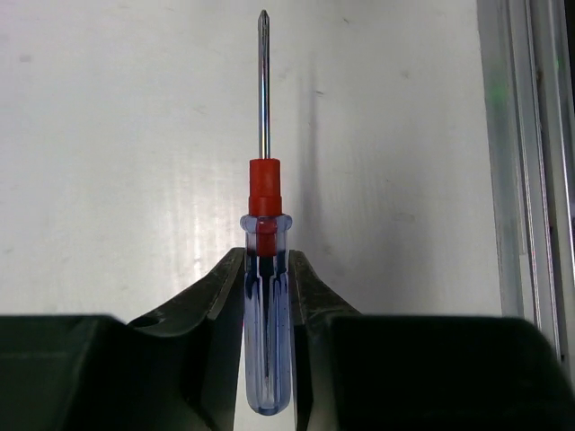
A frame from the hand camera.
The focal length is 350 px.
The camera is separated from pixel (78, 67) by 0.22 metres.
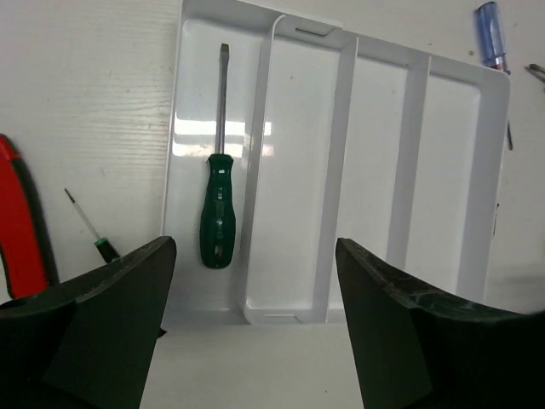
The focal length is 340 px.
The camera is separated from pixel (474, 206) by 0.37 metres.
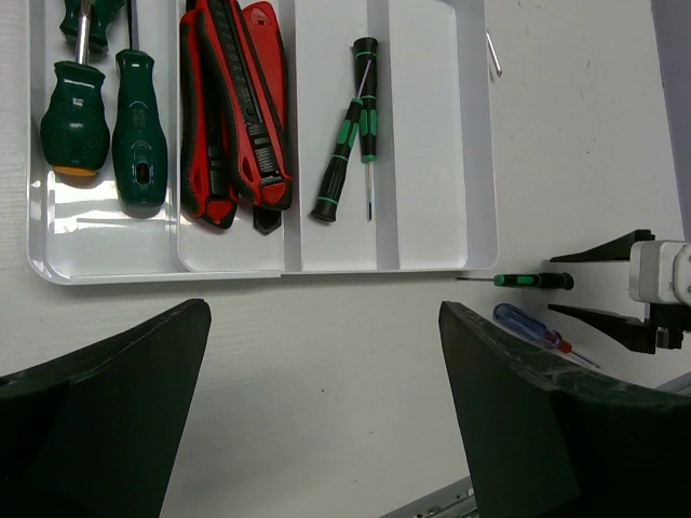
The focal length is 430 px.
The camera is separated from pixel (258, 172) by 0.27 metres.
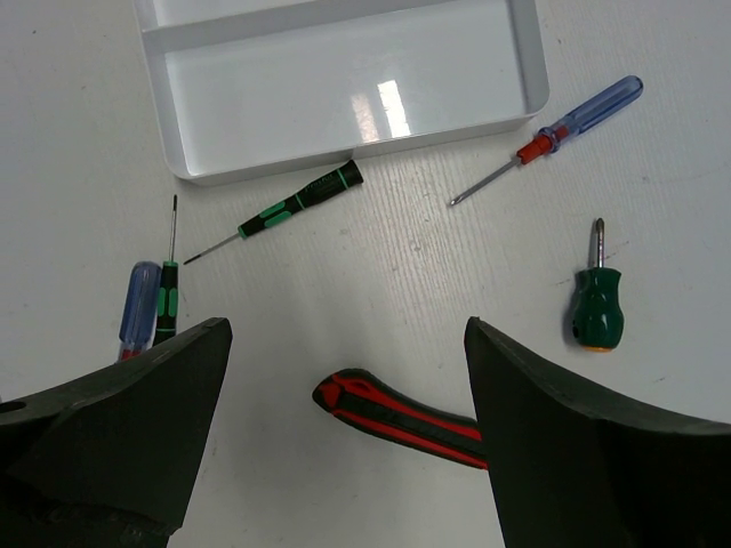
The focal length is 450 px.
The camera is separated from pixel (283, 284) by 0.34 metres.
